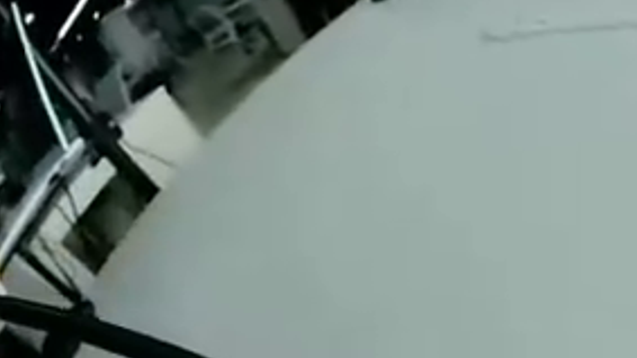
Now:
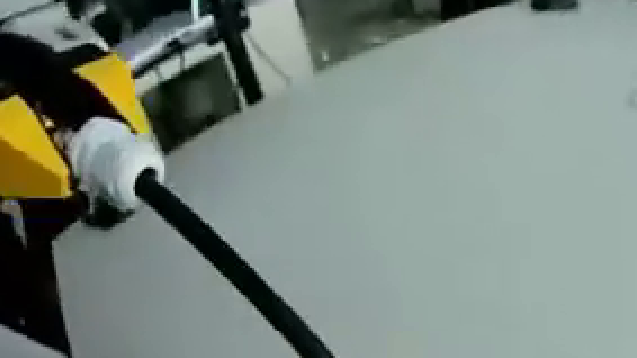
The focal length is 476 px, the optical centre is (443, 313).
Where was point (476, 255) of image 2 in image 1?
[384, 244]
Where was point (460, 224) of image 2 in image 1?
[361, 222]
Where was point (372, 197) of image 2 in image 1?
[275, 235]
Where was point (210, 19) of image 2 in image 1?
[80, 141]
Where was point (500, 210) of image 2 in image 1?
[395, 192]
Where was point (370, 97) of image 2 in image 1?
[251, 147]
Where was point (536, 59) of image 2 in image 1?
[392, 43]
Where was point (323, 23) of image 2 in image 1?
[206, 103]
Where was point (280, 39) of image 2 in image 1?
[169, 134]
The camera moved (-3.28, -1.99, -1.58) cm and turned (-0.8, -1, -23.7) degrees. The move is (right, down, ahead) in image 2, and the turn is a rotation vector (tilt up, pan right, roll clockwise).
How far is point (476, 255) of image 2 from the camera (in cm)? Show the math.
In image 1: (384, 244)
Lens distortion: small
With the camera's turn undone = (384, 244) rotated by (0.8, 1, 23.7) degrees = (426, 221)
Disparity in x = 426 - 476 = -50 px
Pixels from centre = 426 - 443 = -17 px
Depth = (focal length * move right - pixels from centre * move ahead) / disparity = (476 * (-3.28) - (-17) * (-1.58)) / (-50) = (-1561.28 - 26.86) / (-50) = -1588.14 / (-50) = 31.8 cm
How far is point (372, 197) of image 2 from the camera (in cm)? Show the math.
In image 1: (275, 235)
Lens distortion: too large to triangulate
Depth ≈ 37.8 cm
